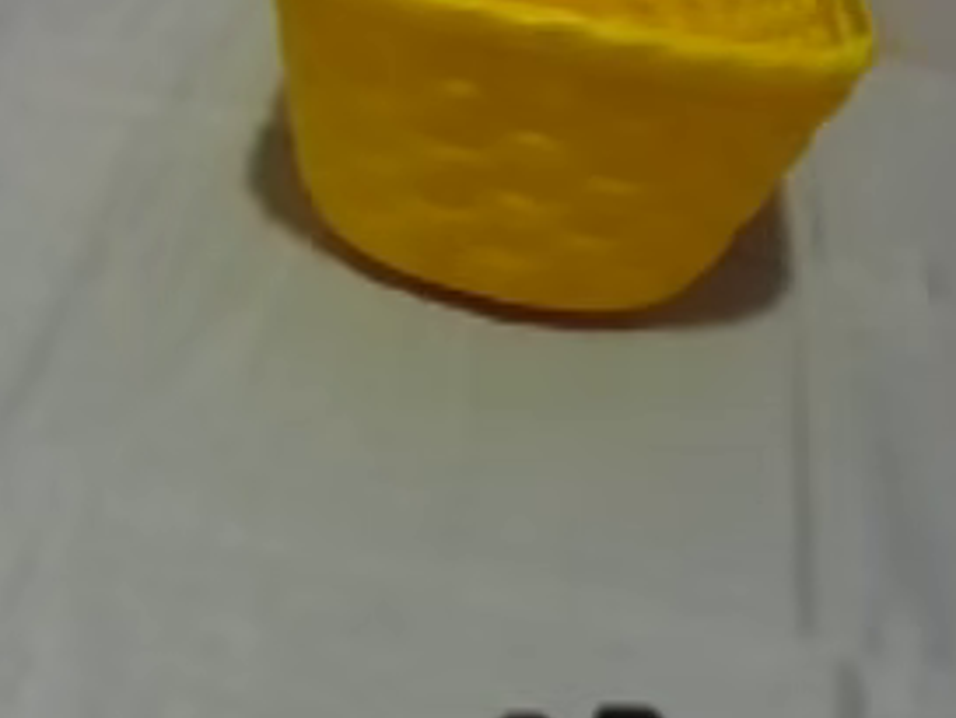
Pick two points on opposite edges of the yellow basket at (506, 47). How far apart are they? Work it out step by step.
Real span: about 15.9 cm
Opposite edges: (288, 77), (859, 77)
Span in the image = 859 - 288 = 571 px
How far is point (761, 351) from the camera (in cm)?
42.6
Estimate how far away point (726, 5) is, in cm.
48.4
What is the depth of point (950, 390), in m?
0.442
